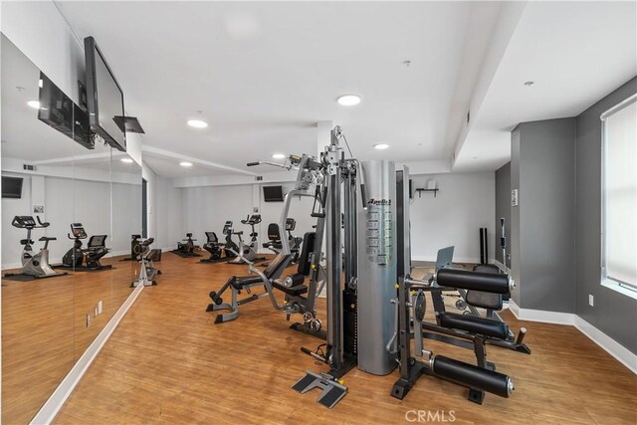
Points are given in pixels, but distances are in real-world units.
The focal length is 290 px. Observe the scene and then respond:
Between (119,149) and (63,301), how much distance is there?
1993mm

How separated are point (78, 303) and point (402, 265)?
9.20 feet

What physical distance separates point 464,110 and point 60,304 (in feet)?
15.9

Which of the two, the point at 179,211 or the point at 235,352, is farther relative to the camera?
the point at 179,211

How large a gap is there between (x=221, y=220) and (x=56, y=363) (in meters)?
8.98

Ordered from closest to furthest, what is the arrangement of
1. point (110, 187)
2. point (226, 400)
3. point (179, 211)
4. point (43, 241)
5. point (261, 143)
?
point (43, 241) < point (226, 400) < point (110, 187) < point (261, 143) < point (179, 211)

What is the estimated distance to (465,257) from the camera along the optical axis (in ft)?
26.2

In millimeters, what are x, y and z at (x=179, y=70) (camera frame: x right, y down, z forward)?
(-1371, -1406, 2816)

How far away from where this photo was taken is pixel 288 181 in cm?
960

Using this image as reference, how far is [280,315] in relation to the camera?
12.7 feet

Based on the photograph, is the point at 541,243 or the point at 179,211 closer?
the point at 541,243

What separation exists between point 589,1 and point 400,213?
5.79ft

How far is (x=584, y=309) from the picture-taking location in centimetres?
318

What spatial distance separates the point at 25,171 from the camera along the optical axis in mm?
1604

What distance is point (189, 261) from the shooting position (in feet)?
27.4

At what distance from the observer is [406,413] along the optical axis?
192 cm

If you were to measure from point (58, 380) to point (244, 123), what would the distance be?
3639 mm

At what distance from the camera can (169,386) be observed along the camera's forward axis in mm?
2242

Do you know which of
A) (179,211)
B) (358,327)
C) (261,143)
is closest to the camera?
(358,327)

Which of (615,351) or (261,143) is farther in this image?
(261,143)

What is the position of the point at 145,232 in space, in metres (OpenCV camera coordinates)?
(-4.69, 0.54, 7.75)

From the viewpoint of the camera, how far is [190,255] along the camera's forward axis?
930 centimetres

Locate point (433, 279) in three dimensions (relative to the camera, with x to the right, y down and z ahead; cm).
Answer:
(86, 50, 214)
